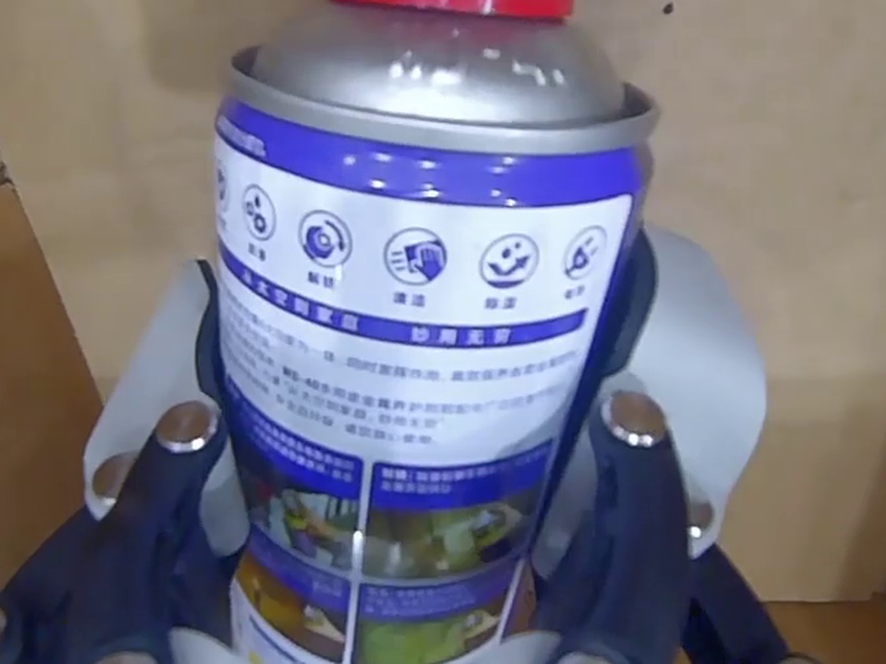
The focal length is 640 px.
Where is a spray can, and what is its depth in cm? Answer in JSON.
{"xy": [433, 168], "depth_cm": 6.9}
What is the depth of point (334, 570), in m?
0.093
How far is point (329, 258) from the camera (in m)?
0.075
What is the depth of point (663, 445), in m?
0.079
